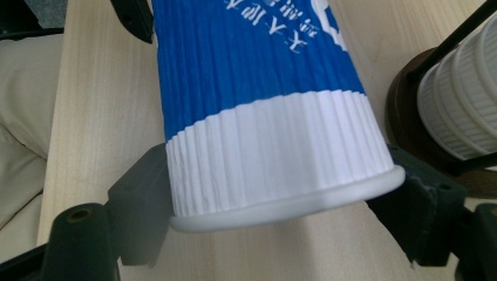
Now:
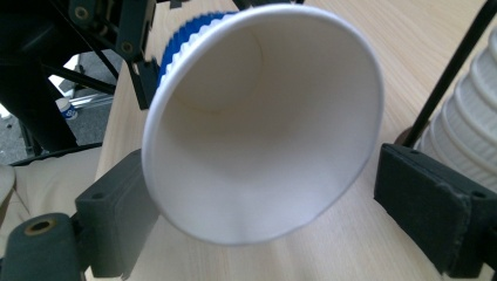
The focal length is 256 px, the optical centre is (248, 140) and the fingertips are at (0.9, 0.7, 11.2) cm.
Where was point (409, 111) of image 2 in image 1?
[431, 32]
